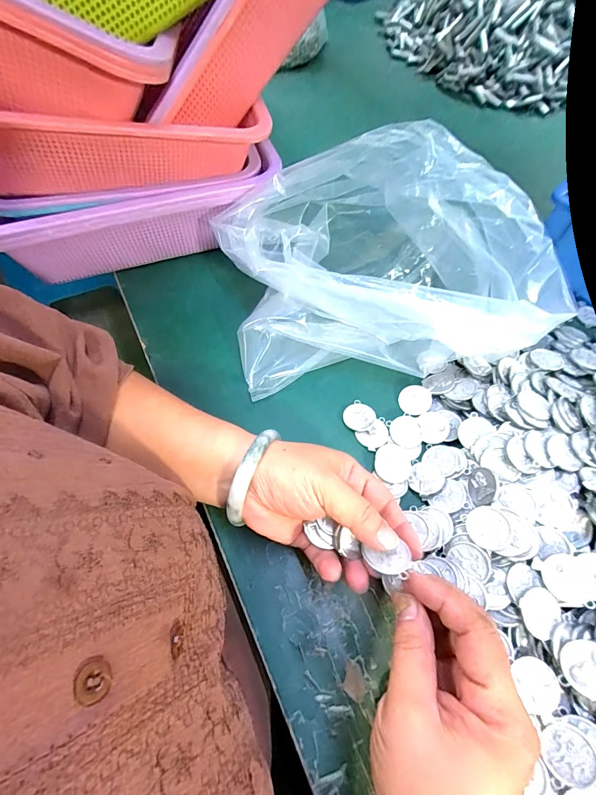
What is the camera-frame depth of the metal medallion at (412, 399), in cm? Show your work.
Edges: (398, 400), (432, 400)
Physical span across the view ≈ 3.3 cm
Span in the image = 432 - 398 = 34 px
Focal length ≈ 360 px
Distance = focal length * physical span / span in the image = 360 * 3.3 / 34 = 34.9 cm
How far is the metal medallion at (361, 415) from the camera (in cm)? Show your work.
Edges: (345, 408), (372, 426)
Physical span across the view ≈ 3.0 cm
Span in the image = sqrt((372 - 345)^2 + (426 - 408)^2) = 32 px
Distance = focal length * physical span / span in the image = 360 * 3.0 / 32 = 33.8 cm
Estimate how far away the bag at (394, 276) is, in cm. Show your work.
Edges: (239, 341), (562, 269)
Physical span across the view ≈ 32.8 cm
Span in the image = sqrt((562 - 239)^2 + (341 - 269)^2) = 331 px
Distance = focal length * physical span / span in the image = 360 * 32.8 / 331 = 35.7 cm
